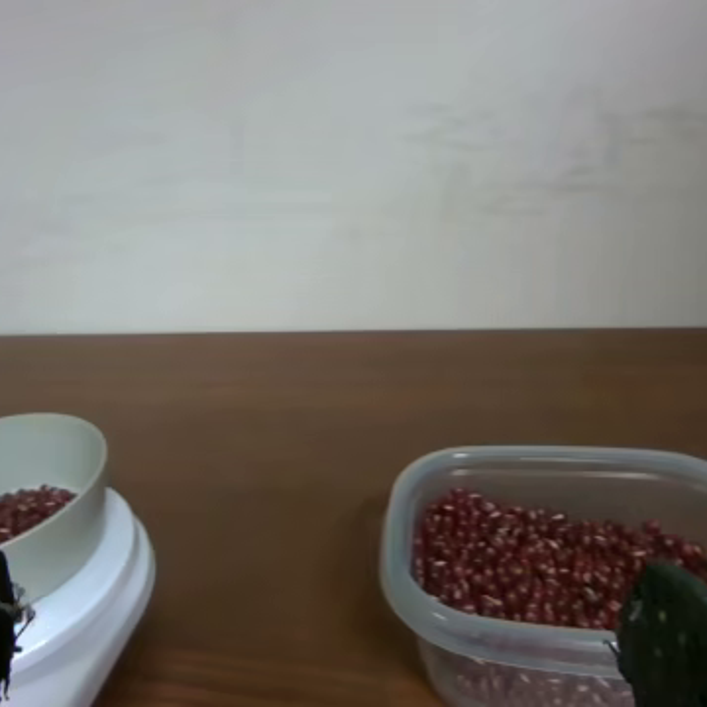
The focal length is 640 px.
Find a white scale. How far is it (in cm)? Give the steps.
Pixel: (71, 641)
Endpoints: (53, 594), (128, 637)
Size in pixels = sqrt((128 - 53)**2 + (637 - 594)**2) = 86 px
True size ~ 4.1 cm
Depth = focal length * true size / size in pixels = 640 * 4.1 / 86 = 30.5 cm
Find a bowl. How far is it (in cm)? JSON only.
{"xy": [14, 452], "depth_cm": 36.2}
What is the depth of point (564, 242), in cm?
57.9
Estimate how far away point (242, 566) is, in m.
0.364
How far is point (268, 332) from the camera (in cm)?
66.2
